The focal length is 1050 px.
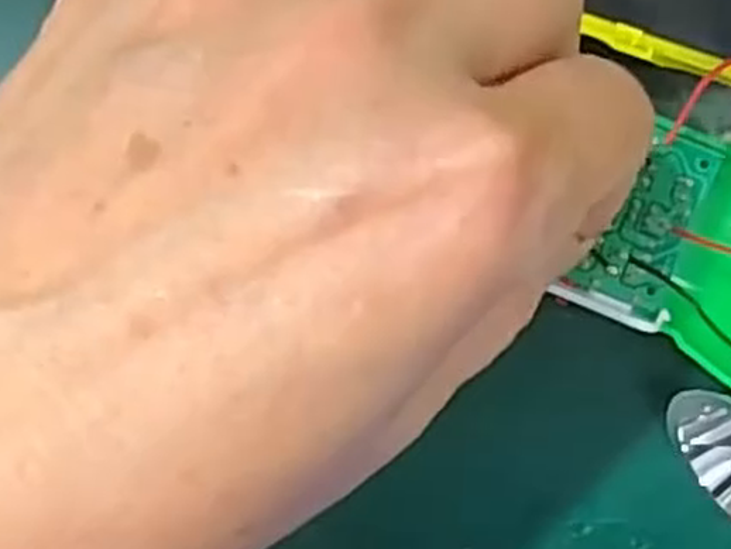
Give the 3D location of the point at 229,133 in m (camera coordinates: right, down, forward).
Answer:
(-0.016, -0.017, 0.131)

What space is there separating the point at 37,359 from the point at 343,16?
54 millimetres

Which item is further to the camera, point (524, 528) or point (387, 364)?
point (524, 528)

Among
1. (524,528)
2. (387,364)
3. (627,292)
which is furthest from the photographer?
(524,528)

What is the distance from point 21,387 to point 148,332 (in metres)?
0.016

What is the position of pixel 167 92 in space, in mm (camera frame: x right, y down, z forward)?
(-23, -22, 135)

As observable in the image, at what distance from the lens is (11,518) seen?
0.429ft

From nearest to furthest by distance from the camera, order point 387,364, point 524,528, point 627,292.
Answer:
point 387,364, point 627,292, point 524,528

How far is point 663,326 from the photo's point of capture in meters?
0.209

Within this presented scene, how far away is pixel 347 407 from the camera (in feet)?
0.438

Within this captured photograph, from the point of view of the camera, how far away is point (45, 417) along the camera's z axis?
130 mm

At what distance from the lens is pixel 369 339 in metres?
0.128

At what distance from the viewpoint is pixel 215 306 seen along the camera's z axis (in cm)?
12.8

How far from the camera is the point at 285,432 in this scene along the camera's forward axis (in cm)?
13.1

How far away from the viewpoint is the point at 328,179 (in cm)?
12.6

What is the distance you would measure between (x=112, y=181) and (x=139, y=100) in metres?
0.011

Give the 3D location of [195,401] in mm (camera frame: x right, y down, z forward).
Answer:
(-19, 15, 128)

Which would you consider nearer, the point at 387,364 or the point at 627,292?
the point at 387,364

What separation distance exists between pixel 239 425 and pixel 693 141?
0.381ft

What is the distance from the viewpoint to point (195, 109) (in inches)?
5.26
